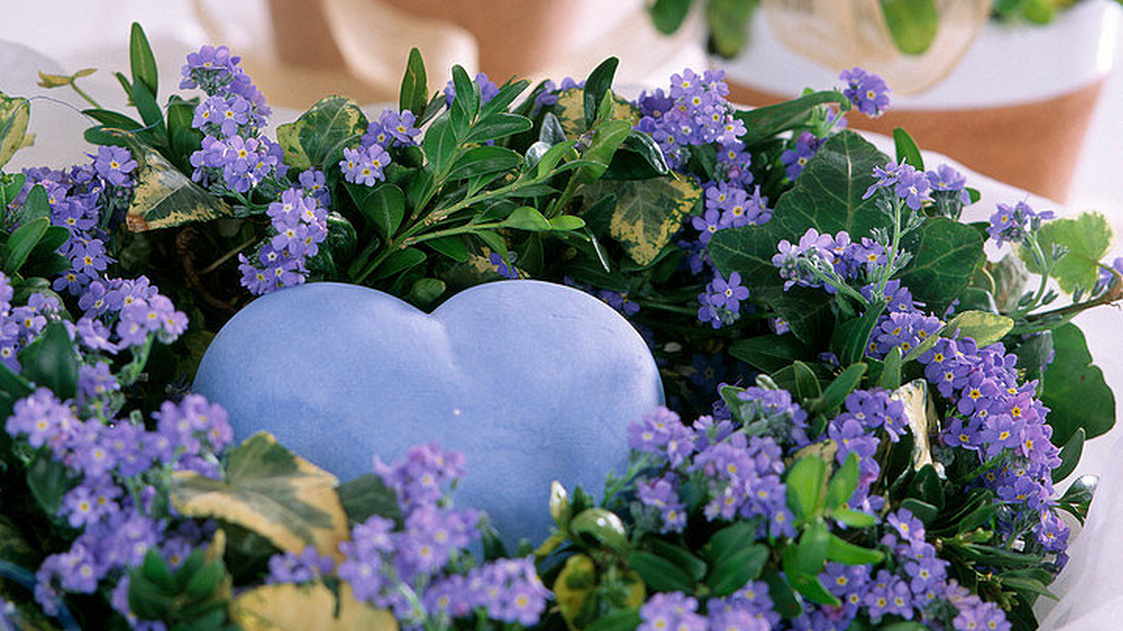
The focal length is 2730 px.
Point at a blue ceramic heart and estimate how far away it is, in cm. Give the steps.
Pixel: (442, 386)
Opposite edges: (202, 360), (656, 403)
Size in the image = √((656 - 202)² + (403 - 360)²) = 456 px
Physical size ≈ 8.7 cm
Depth = focal length × physical size / size in the image = 2730 × 8.7 / 456 = 52.1 cm
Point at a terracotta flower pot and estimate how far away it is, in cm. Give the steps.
Pixel: (980, 97)
Opposite edges: (728, 83), (1095, 100)
Size in the image = √((1095 - 728)² + (100 - 83)²) = 367 px
Physical size ≈ 10.3 cm
Depth = focal length × physical size / size in the image = 2730 × 10.3 / 367 = 76.6 cm
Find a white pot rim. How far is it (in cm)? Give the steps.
Pixel: (978, 74)
Opposite edges: (730, 74), (1115, 50)
Size in the image = √((1115 - 730)² + (74 - 50)²) = 386 px
Physical size ≈ 10.7 cm
Depth = focal length × physical size / size in the image = 2730 × 10.7 / 386 = 75.7 cm
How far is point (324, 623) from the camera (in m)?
0.47
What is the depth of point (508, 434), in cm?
51.8
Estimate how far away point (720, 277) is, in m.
0.55
